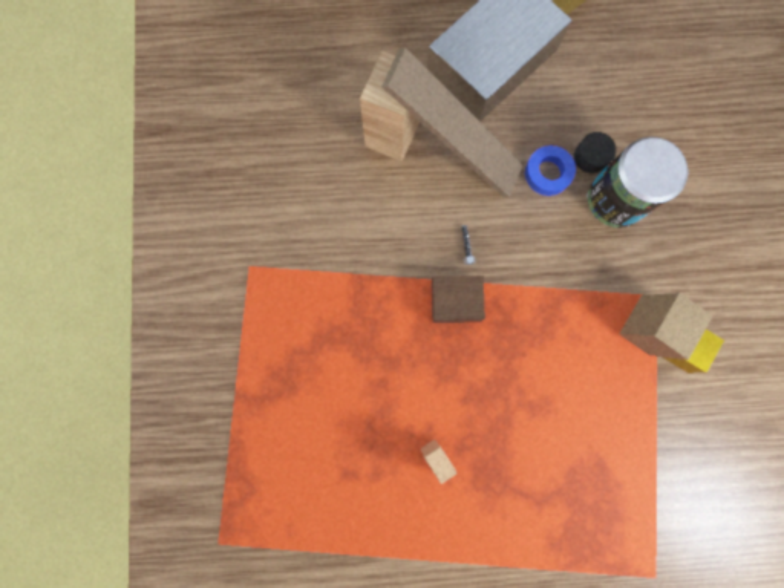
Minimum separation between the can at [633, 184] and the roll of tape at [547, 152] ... 0.025 meters
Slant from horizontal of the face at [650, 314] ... 78 deg
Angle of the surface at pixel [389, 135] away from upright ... 0 deg
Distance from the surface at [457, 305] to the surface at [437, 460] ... 0.175 meters
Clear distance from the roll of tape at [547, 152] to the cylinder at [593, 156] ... 0.009 meters
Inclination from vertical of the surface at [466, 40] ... 90 deg
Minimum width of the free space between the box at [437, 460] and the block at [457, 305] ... 0.137 meters
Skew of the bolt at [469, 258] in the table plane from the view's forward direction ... 7 deg
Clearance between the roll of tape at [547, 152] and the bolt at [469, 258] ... 0.095 meters
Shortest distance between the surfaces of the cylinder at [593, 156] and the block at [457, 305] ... 0.194 meters
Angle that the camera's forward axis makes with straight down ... 9 deg
